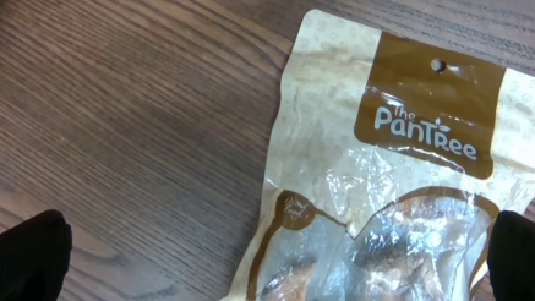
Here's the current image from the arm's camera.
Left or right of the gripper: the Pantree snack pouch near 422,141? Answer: My answer: right.
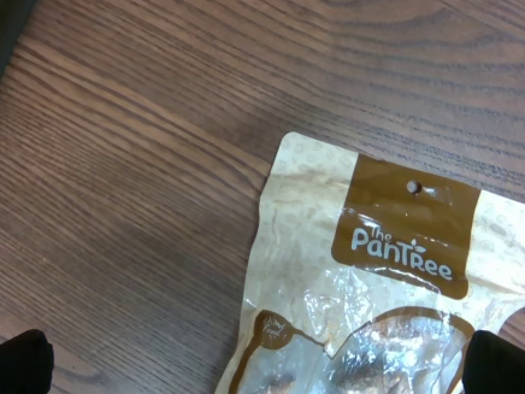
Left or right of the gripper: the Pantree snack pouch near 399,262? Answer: My answer: right.
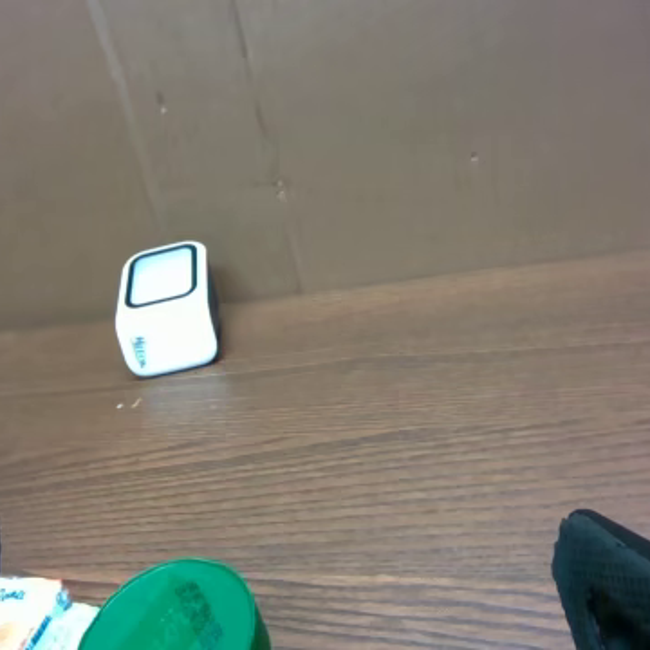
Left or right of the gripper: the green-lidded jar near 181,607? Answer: My answer: left.
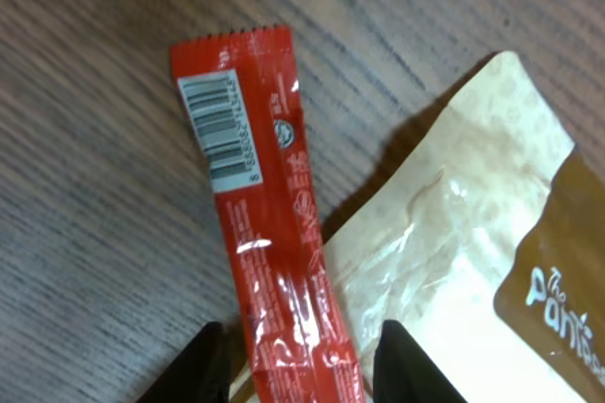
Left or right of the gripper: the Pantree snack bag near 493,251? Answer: My answer: right.
